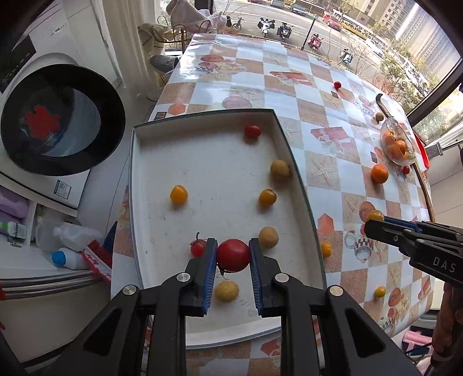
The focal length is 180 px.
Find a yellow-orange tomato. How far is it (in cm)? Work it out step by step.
Position in the image: (179, 195)
Edge pixels: (175, 202), (183, 186)
Size in the image = √((183 - 175)² + (202 - 186)²) = 18 px
Real size ≈ 2.2 cm
Depth = focal length · real size / size in the image = 180 · 2.2 / 18 = 22.0 cm
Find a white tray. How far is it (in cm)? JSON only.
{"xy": [201, 151], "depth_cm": 24.4}
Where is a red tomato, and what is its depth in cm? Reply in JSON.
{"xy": [233, 255], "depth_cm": 10.7}
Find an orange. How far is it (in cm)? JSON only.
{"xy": [380, 174], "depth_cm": 24.8}
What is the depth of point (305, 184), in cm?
25.1
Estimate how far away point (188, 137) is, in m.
0.249
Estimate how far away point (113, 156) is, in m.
0.803
